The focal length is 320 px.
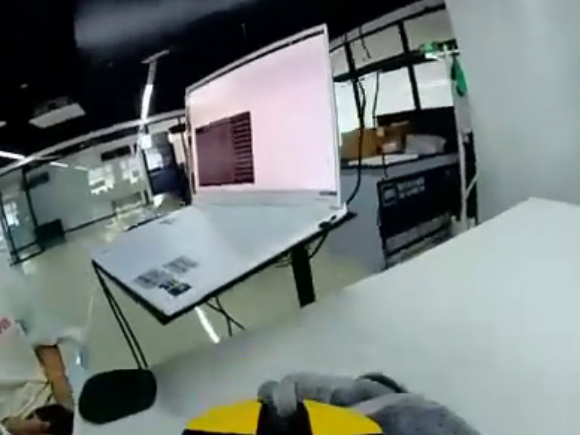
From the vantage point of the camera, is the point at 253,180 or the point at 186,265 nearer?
the point at 186,265

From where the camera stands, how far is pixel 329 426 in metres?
0.082

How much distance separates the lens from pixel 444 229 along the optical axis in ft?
8.394

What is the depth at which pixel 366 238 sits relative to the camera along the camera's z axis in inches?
90.64

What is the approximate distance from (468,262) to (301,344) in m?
0.338

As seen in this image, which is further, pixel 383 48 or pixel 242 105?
pixel 383 48

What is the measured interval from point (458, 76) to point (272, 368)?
8.441 ft

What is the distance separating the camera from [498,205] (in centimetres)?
242.9

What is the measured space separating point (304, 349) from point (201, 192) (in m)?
0.384

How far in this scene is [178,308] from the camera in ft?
0.821

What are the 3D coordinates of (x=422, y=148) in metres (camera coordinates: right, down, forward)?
(1.150, -0.619, 2.530)

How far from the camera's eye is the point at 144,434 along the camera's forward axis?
0.229 m

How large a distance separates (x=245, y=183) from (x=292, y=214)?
137 millimetres

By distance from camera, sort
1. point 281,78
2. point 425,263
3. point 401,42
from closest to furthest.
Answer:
1. point 281,78
2. point 425,263
3. point 401,42

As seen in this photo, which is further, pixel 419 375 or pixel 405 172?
pixel 405 172

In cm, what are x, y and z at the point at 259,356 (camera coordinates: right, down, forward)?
(-3.6, 16.4, 34.5)

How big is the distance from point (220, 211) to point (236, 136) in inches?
5.13

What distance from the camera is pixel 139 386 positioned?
0.286 meters

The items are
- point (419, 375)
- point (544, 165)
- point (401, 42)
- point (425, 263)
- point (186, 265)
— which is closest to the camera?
point (419, 375)

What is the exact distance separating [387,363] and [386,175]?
2005mm

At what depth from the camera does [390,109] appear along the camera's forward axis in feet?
12.906

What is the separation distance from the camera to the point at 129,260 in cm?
37.7

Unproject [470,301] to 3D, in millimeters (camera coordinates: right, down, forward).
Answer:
(249, 110, 370)
